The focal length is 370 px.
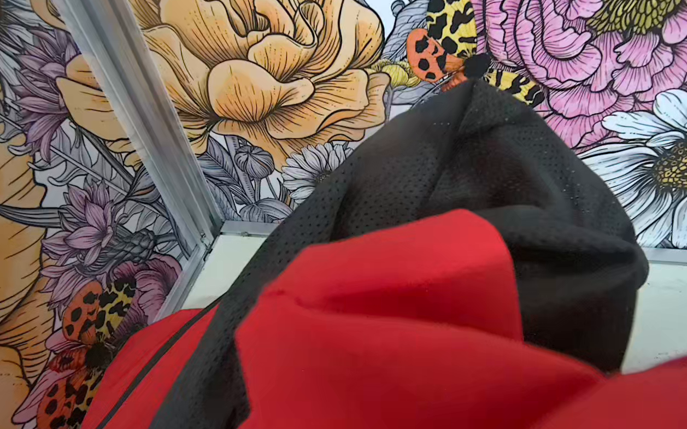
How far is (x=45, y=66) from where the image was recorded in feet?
1.190

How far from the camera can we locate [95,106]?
16.32 inches

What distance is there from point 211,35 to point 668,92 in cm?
48.0

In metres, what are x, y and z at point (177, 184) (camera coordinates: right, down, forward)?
(-0.208, -0.036, 0.521)

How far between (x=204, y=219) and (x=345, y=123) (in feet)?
0.847

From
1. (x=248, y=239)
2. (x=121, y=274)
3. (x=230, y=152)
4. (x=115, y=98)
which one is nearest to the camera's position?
(x=115, y=98)

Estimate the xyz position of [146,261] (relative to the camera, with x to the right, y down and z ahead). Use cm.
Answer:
(-23.4, 5.3, 49.7)

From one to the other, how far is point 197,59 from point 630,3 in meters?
0.436

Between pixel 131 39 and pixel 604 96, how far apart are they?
494 millimetres

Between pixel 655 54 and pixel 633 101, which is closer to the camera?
pixel 655 54

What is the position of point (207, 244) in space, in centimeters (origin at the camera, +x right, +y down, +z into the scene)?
(-18.9, 4.0, 57.2)

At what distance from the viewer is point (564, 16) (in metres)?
0.317

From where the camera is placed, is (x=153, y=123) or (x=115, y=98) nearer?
(x=115, y=98)

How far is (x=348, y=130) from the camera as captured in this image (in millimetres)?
453

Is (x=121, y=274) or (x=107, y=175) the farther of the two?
(x=121, y=274)

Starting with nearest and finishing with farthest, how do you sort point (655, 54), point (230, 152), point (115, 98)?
point (655, 54), point (115, 98), point (230, 152)

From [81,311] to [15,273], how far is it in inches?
3.00

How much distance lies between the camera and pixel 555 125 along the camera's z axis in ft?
1.267

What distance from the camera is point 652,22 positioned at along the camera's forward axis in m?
0.301

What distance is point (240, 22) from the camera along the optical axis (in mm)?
394

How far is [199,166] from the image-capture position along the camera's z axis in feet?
1.744

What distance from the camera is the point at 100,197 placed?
0.428 m

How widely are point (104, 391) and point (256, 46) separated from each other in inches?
13.64
